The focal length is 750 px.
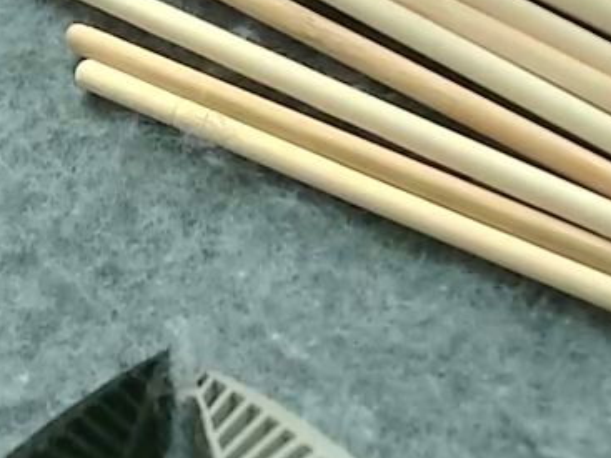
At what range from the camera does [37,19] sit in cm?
14.2

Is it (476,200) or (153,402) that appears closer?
(153,402)

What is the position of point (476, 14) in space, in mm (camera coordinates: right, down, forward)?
(30, -38, 140)

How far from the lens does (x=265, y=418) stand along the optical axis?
0.101m

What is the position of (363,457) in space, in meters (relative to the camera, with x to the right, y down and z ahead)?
(0.010, 0.040, 0.133)

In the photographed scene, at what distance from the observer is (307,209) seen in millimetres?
139

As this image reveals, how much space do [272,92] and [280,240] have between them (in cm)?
2.7

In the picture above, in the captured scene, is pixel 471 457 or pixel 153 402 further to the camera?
pixel 471 457

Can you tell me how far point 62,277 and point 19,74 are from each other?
40mm

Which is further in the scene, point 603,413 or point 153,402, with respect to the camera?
point 603,413

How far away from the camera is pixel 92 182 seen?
0.453ft

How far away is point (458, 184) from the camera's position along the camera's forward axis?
0.136 metres

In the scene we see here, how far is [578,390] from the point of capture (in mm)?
136

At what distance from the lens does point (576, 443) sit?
135 mm

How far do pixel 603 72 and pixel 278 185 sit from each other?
0.060 metres

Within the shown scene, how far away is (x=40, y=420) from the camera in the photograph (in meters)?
0.132

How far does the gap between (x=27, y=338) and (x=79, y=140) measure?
3.8 cm

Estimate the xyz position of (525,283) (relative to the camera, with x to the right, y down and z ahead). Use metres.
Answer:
(0.038, 0.010, 0.138)

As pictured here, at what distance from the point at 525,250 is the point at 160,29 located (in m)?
0.076

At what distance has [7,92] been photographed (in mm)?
140

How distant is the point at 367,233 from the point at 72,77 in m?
0.063
